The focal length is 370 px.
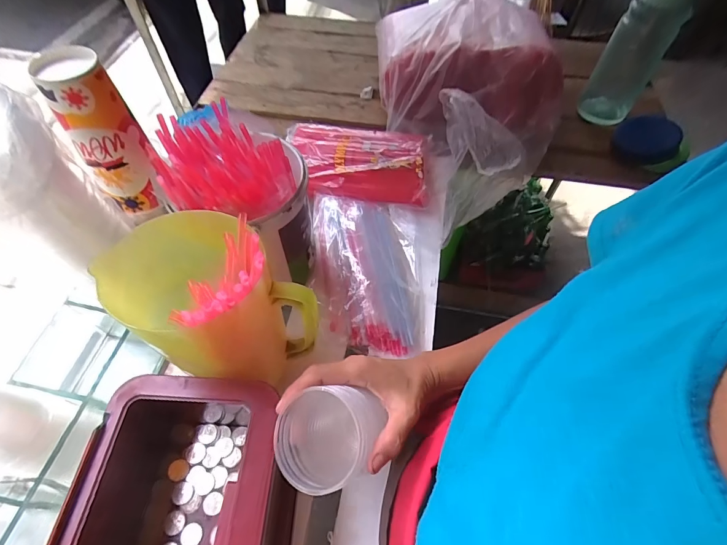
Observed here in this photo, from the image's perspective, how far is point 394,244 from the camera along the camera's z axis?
643mm

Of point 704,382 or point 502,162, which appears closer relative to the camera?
point 704,382

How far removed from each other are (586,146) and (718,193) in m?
0.726

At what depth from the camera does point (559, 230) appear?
167.4 centimetres

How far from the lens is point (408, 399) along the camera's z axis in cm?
33.0

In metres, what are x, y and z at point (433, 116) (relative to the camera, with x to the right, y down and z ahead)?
(0.146, -0.326, 0.780)

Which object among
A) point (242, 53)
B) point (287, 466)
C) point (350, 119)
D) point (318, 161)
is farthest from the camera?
point (242, 53)

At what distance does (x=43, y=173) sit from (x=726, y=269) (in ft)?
1.508

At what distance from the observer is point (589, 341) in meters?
0.194

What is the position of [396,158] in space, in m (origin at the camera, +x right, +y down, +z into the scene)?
(0.063, -0.215, 0.706)

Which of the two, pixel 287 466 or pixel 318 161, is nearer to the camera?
pixel 287 466

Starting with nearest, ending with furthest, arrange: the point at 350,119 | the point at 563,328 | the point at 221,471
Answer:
the point at 563,328 → the point at 221,471 → the point at 350,119

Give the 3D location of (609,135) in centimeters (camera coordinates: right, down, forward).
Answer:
(55.2, -30.7, 84.0)

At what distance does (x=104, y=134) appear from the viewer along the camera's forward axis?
1.314 ft

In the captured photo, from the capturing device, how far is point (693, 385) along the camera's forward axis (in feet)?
0.436

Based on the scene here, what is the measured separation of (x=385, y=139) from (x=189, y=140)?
400 millimetres

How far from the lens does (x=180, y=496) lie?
41.6 cm

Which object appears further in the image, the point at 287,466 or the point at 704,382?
the point at 287,466

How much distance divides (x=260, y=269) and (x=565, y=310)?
23.5 cm

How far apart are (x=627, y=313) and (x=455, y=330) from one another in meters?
1.135

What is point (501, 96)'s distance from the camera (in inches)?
28.81

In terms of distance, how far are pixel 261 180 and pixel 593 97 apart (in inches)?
33.62

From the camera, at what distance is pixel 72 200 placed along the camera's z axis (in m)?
0.348
